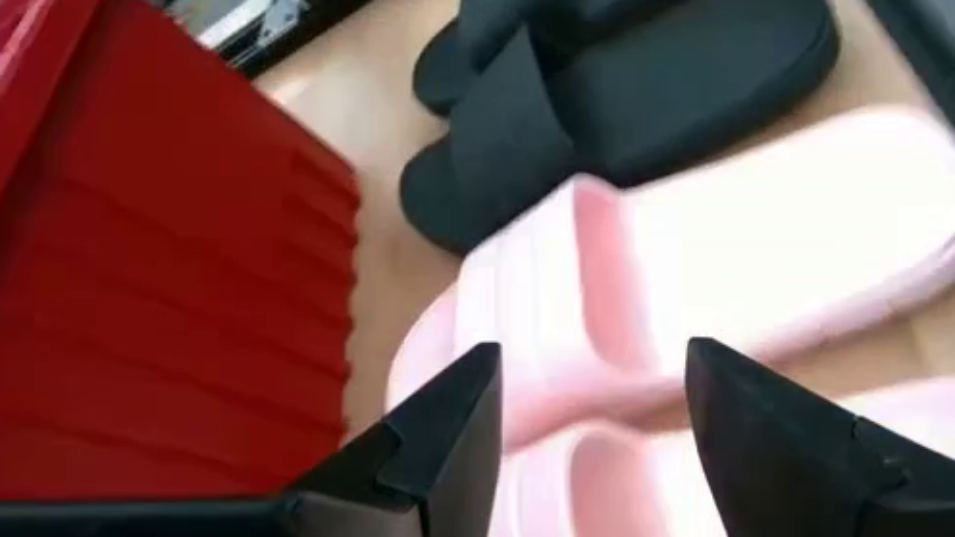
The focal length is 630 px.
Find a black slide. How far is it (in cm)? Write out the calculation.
Location: (619, 112)
Opposite edges: (401, 177), (828, 10)
Apparent span = √((828 − 401)² + (177 − 10)²) = 458 px
Physical span ≈ 23.1 cm
Distance = focal length × physical span / apparent span = 630 × 23.1 / 458 = 31.8 cm
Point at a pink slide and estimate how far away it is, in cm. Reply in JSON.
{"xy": [769, 251], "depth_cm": 23.2}
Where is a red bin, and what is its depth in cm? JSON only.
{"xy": [135, 206], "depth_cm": 26.3}
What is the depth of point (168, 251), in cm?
27.1
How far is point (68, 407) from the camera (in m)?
0.21
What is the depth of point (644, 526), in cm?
20.7
